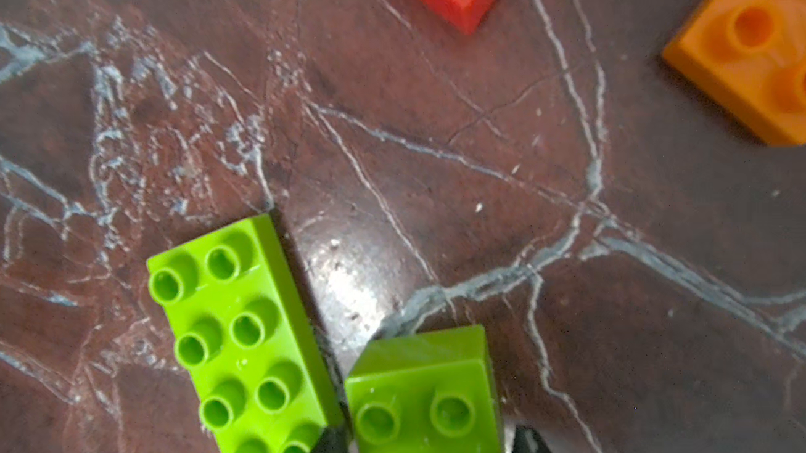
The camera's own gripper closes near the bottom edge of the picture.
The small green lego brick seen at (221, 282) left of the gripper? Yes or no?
Yes.

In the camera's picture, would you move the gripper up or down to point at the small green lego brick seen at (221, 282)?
Up.

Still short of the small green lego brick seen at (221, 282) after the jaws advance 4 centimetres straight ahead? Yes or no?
No.

